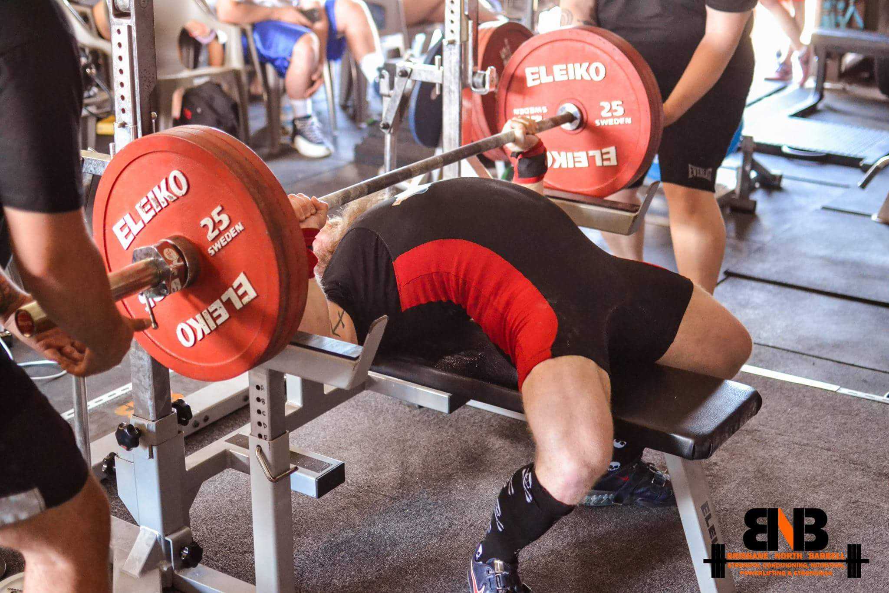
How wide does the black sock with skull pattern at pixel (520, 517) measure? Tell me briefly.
Maybe 0.11 m.
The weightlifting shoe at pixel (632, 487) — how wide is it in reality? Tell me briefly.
Close to 0.10 m.
